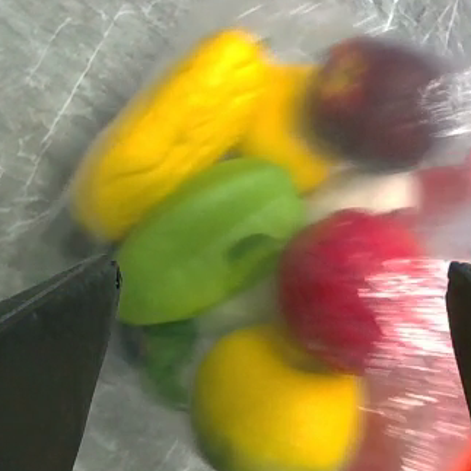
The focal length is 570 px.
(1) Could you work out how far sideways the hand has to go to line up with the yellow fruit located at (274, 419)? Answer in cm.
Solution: 0.4 centimeters left.
